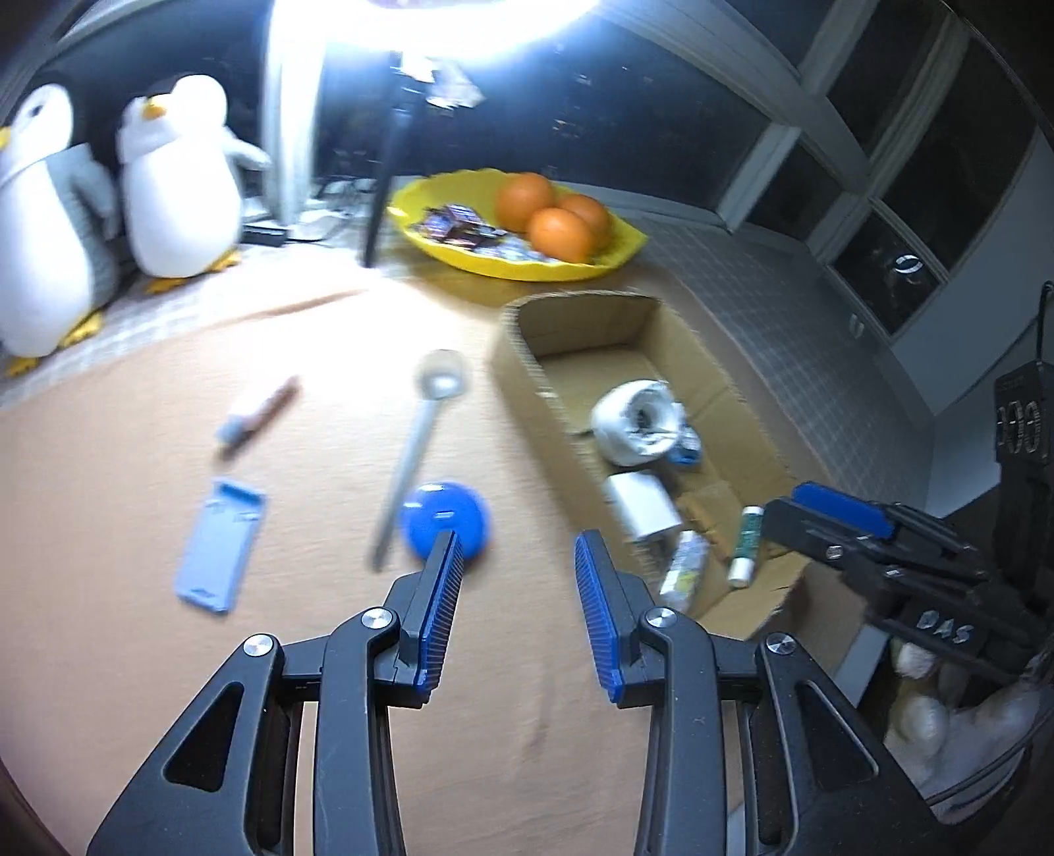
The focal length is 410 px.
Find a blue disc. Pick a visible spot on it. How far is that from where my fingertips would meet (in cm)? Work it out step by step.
Where the fingertips would meet: pixel (518, 543), depth ≈ 13.1 cm
Blue disc: pixel (441, 506), depth ≈ 23.2 cm
Forward = object depth − fingertip depth = 23.2 − 13.1 = 10.1 cm
Right of the fingertips ≈ -4.6 cm
Down from the fingertips ≈ 0.6 cm
Straight-line distance = √(forward² + right² + down²) = √(10.1² + (-4.6)² + 0.6²) = 11.1 cm
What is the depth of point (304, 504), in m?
0.219
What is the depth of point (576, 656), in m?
0.217
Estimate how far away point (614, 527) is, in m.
0.208
